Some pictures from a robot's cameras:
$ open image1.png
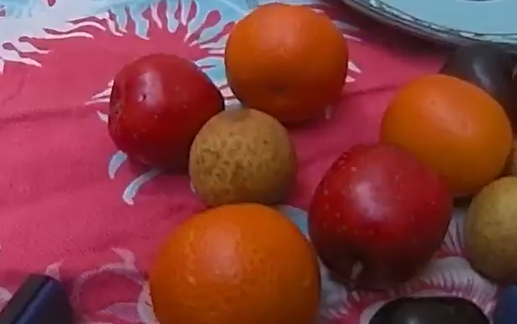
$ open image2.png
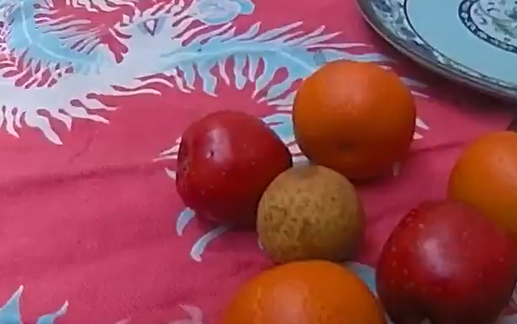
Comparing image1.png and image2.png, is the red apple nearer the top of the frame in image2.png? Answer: no
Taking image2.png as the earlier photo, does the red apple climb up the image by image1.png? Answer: yes
